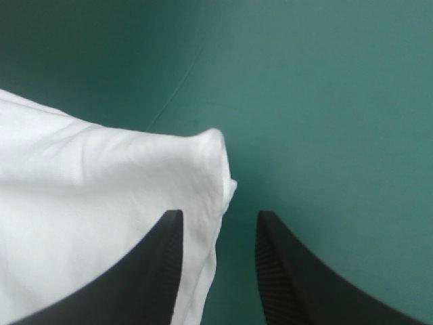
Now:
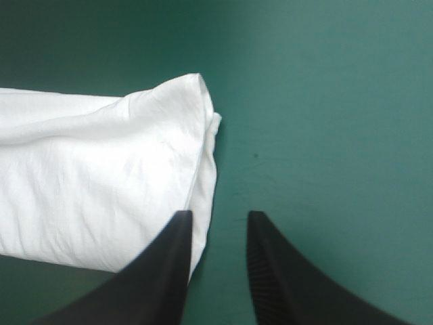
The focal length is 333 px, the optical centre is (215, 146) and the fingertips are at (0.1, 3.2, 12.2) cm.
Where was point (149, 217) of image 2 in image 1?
out of view
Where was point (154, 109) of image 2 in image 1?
[131, 178]
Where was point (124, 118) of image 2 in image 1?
[73, 180]
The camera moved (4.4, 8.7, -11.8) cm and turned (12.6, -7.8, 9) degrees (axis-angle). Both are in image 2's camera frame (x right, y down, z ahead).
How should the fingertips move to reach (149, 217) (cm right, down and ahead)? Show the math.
Match in image 1: out of view, so can't triangulate
Depth by eye ≈ 27.7 cm
Right of the camera = (x - centre x) · depth / focal length = (149 - 215) · 27.7 / 333 = -5.5 cm
Down from the camera = (y - centre y) · depth / focal length = (217 - 146) · 27.7 / 333 = 5.9 cm
Offset = (right, down, depth) - fingertips = (-5.5, 5.9, 27.7) - (0.1, 3.2, 12.2) = (-5.6, 2.7, 15.5) cm
If I closed now, would that point be between the fingertips? no
